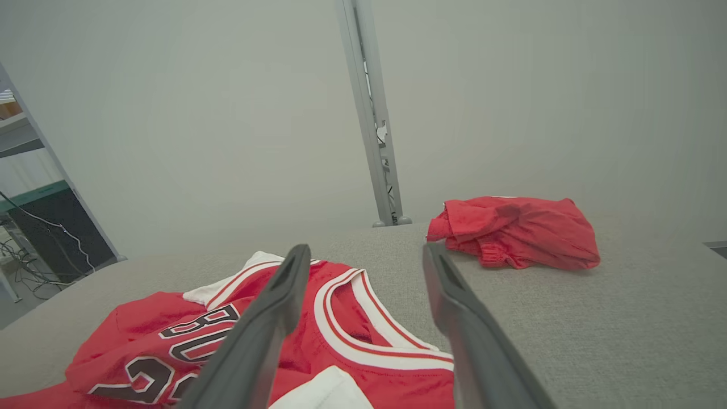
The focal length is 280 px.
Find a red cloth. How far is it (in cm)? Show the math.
Pixel: (521, 232)
Edges: (513, 267), (514, 197)
Apparent size = √((514 - 513)² + (267 - 197)²) = 70 px
True size ≈ 7.5 cm
Depth = focal length × true size / apparent size = 280 × 7.5 / 70 = 30.0 cm
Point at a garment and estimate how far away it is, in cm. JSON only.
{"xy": [157, 338], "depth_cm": 22.4}
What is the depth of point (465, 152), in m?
0.683
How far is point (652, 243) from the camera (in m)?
0.306
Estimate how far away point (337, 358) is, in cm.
23.4
